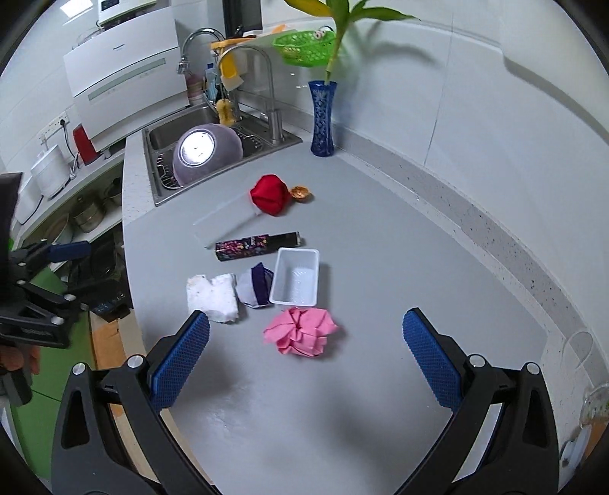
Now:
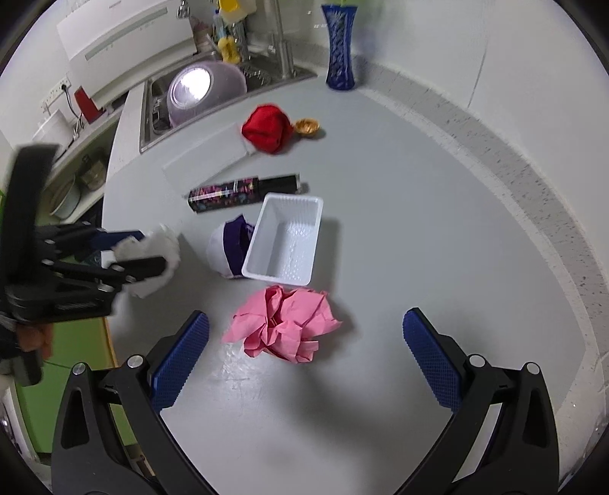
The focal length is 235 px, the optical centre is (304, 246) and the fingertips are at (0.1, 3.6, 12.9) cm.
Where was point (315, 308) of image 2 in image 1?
[322, 318]
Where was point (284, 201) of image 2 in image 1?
[292, 253]
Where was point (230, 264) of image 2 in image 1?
[257, 297]
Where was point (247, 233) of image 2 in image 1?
[265, 275]
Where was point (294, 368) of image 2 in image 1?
[303, 367]
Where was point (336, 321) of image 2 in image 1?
[336, 326]
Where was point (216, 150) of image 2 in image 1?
[233, 212]
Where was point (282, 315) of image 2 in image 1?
[301, 323]
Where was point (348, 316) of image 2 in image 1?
[342, 326]
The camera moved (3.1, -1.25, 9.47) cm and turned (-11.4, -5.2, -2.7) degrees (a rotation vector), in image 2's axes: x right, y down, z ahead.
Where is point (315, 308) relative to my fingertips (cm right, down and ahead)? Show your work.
Match in image 1: (322, 318)
Lens distortion: small
Without the rotation = (322, 318) rotated by (11.4, 5.2, 2.7) degrees = (340, 271)
Parallax in y = 271 - 308 = -37 px
Pixels from centre = 271 - 246 = 25 px
Depth = (focal length * move down - pixels from centre * move ahead) / parallax = (235 * (-1.25) - 25 * 9.47) / (-37) = (-293.75 - 236.75) / (-37) = -530.5 / (-37) = 14.3 cm
Right of the camera = (x - centre x) * depth / focal length = (315 - 304) * 14.3 / 235 = 0.7 cm
Down from the camera = (y - centre y) * depth / focal length = (308 - 246) * 14.3 / 235 = 3.8 cm
Offset = (right, down, depth) - fingertips = (0.7, 3.8, 14.3) - (0.1, 3.6, 12.9) = (0.6, 0.2, 1.4) cm
Between the fingers? maybe
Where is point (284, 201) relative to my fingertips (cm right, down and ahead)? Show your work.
Match in image 1: (292, 253)
Lens distortion: small
Without the rotation = (292, 253) rotated by (11.4, 5.2, 2.7) degrees = (314, 206)
Parallax in x = 314 - 284 = 30 px
Pixels from centre = 314 - 304 = 10 px
Depth = (focal length * move right - pixels from centre * move ahead) / parallax = (235 * 3.1 - 10 * 9.47) / 30 = (728.5 - 94.7) / 30 = 633.8 / 30 = 21.1 cm
Right of the camera = (x - centre x) * depth / focal length = (284 - 304) * 21.1 / 235 = -1.8 cm
Down from the camera = (y - centre y) * depth / focal length = (201 - 246) * 21.1 / 235 = -4.0 cm
Offset = (right, down, depth) - fingertips = (-1.8, -4.0, 21.1) - (0.1, 3.6, 12.9) = (-1.9, -7.6, 8.2) cm
Between the fingers? no
